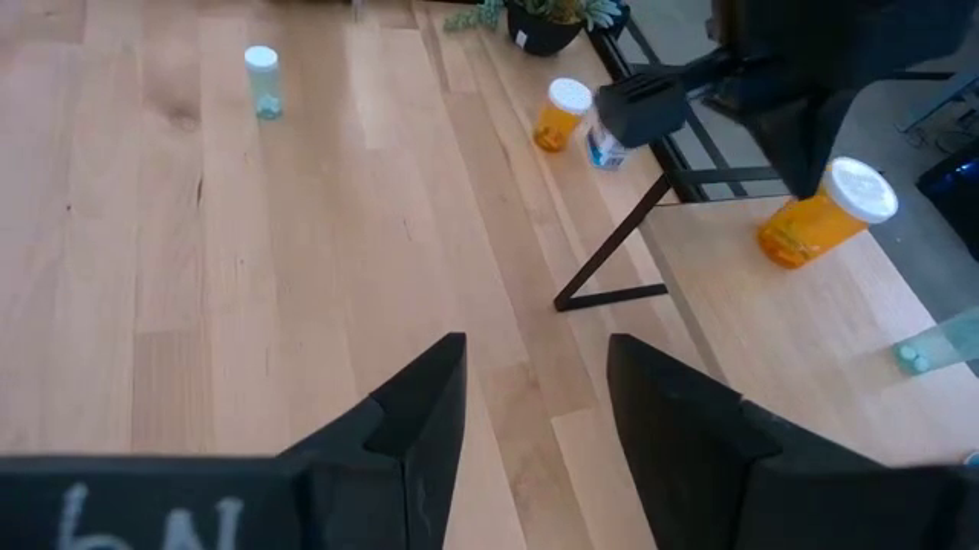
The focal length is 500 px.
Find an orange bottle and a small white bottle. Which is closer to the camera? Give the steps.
Orange bottle: at (854, 200), depth ≈ 27.8 cm
Small white bottle: at (260, 54), depth ≈ 42.3 cm
Depths: 27.8 < 42.3
Closer: orange bottle
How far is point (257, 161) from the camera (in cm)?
44.0
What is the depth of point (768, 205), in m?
0.361
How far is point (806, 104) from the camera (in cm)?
24.4
